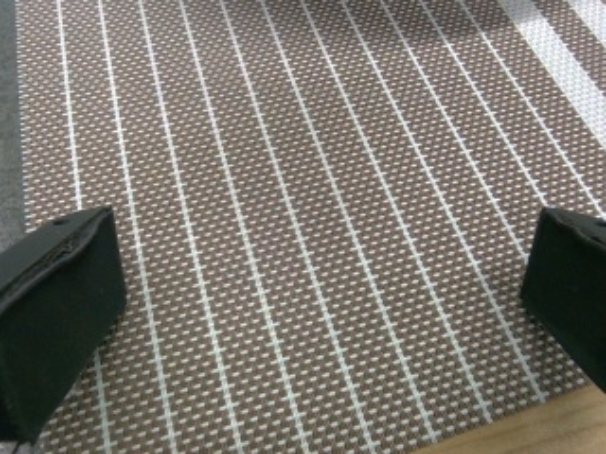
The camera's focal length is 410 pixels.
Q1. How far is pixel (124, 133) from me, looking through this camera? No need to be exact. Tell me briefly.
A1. Seen from the camera, pixel (124, 133) lies at a depth of 11 cm.

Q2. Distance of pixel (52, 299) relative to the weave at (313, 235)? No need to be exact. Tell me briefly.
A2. The vector from the weave at (313, 235) to pixel (52, 299) has a length of 6 cm.

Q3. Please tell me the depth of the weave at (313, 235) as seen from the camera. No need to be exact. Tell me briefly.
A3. The z-distance from the camera to the weave at (313, 235) is 10 cm.

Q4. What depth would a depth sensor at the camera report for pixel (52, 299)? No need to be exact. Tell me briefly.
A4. From the lens, pixel (52, 299) is about 6 cm away.

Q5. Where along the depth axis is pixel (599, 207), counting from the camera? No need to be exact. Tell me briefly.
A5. The distance between the lens and pixel (599, 207) is 11 cm.

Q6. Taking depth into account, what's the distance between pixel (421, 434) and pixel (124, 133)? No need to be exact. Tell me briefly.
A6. As the crow flies, pixel (421, 434) to pixel (124, 133) is 10 cm.

